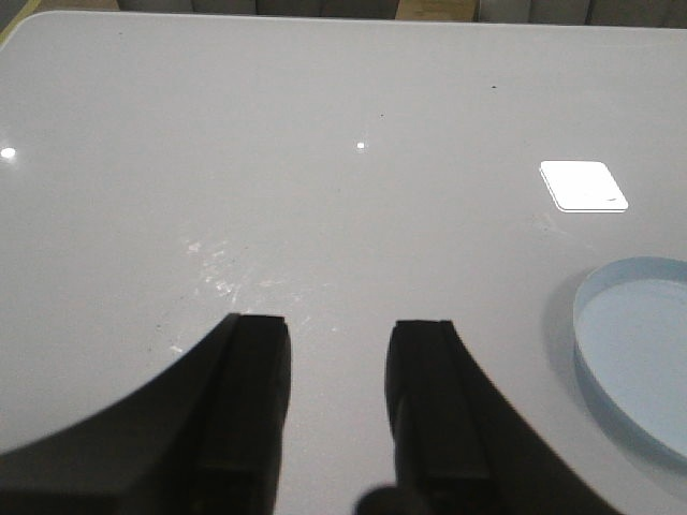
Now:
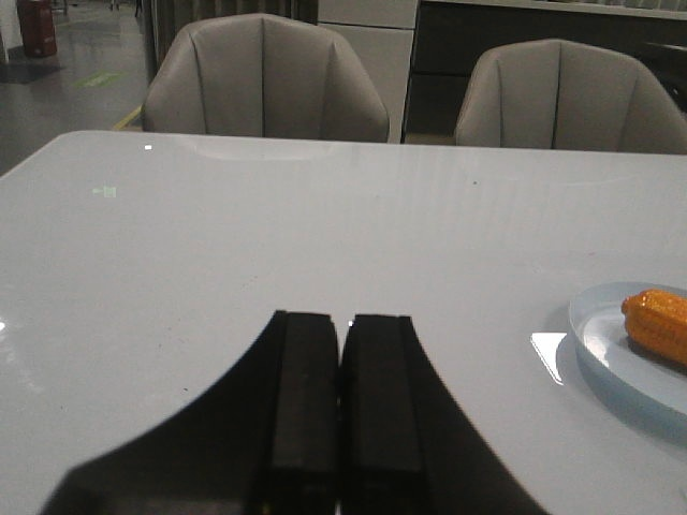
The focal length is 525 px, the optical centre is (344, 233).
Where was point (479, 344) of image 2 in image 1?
[476, 340]
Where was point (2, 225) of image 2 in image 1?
out of view
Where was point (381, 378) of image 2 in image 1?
on the gripper
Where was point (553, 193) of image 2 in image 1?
[580, 102]
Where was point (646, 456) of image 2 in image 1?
[625, 484]
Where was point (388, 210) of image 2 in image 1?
[392, 137]
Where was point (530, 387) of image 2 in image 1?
[522, 397]
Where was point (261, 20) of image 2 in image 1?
out of view
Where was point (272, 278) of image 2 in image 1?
[264, 247]
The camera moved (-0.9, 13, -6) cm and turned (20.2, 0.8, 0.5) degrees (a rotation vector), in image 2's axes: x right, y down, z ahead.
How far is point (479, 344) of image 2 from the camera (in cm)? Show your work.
Match in image 1: (476, 340)
Lens distortion: small
Corrected for the turn = (476, 340) rotated by (-20.2, -0.8, -0.5) degrees = (489, 555)
Parallax in y = 555 - 344 = 211 px
Pixels from centre = 555 - 233 = 322 px
Depth = (focal length * move down - pixels from centre * move ahead) / parallax = (525 * 13 - 322 * (-6)) / 211 = (6825 - (-1932)) / 211 = 8757 / 211 = 41.5 cm
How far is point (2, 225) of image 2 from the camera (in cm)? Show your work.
Match in image 1: out of view, so can't triangulate
Depth ≈ 55.2 cm
